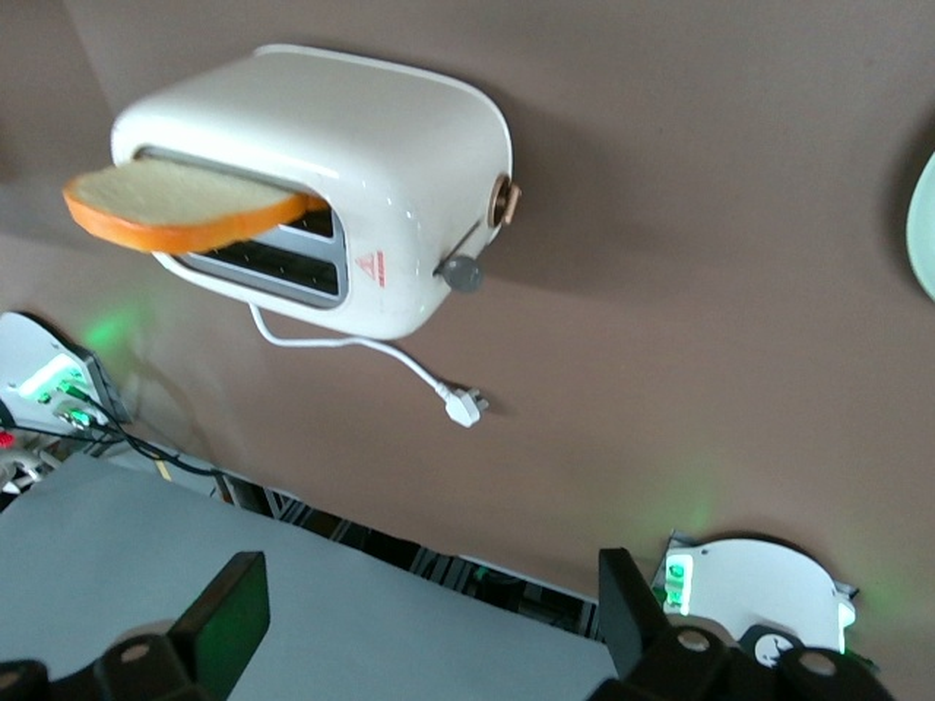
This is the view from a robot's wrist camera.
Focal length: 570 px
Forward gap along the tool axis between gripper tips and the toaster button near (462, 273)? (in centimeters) 18.4 cm
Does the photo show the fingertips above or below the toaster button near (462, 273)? below
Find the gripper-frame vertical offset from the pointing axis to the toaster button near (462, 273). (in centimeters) 7.6 cm up
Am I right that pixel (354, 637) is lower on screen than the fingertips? yes
